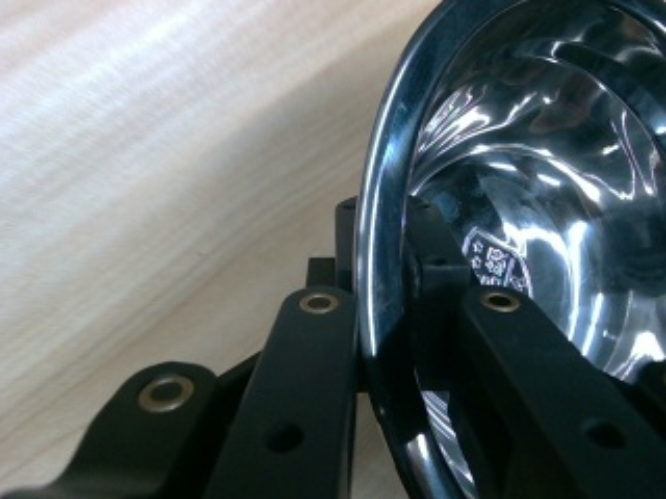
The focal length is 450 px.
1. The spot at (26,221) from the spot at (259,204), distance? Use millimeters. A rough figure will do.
56 mm
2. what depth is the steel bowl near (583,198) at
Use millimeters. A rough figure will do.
156 mm
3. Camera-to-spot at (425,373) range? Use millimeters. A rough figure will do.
85 mm
